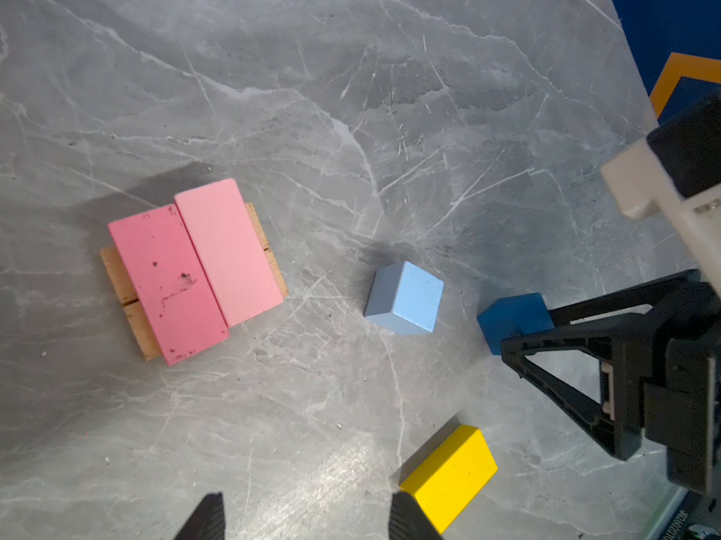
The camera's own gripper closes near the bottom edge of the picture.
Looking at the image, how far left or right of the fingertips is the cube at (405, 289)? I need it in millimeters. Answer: Right by 56 millimeters
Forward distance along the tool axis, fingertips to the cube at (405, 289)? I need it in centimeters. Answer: 12.1 centimeters
